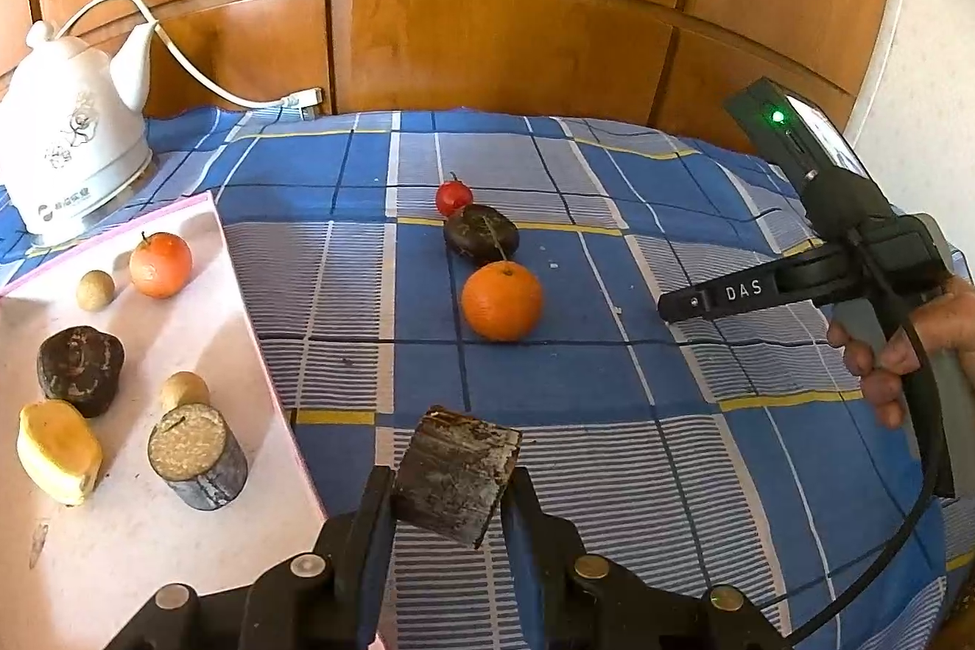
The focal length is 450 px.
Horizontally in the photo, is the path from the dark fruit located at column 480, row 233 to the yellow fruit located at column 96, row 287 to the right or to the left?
left
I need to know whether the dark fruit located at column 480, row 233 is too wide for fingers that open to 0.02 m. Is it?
yes
